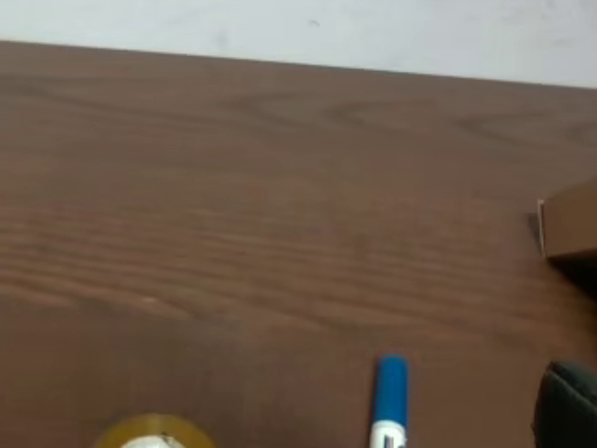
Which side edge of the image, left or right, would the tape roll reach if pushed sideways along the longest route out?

Right

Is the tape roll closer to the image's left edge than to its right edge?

Yes

